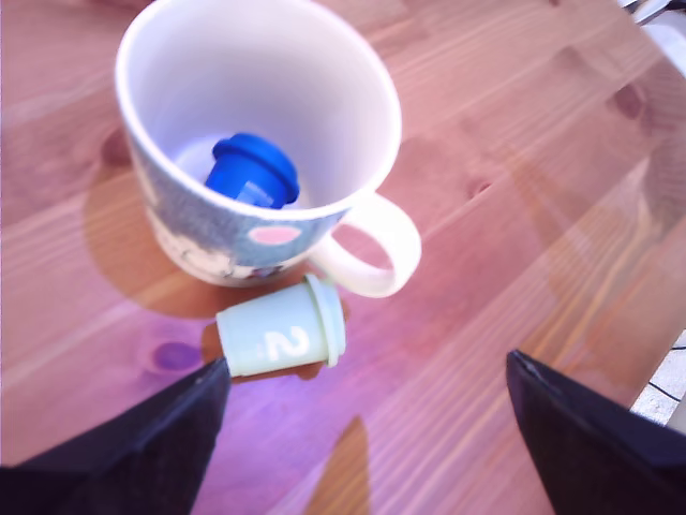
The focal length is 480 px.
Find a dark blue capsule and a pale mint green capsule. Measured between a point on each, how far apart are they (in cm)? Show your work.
Dark blue capsule: pixel (252, 173), depth ≈ 17.5 cm
Pale mint green capsule: pixel (284, 337), depth ≈ 17.2 cm
Gap in the image plane ≈ 6.0 cm
Depth gap = 17.5 - 17.2 = 0.3 cm
Straight-line distance = sqrt(gap in the image plane^2 + depth gap^2) = sqrt(6.0^2 + 0.3^2) = 6.0 cm
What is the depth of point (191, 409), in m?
0.10
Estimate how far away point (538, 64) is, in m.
0.32
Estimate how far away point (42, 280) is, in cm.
17.6
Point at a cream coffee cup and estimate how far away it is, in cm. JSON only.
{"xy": [272, 86], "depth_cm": 18.6}
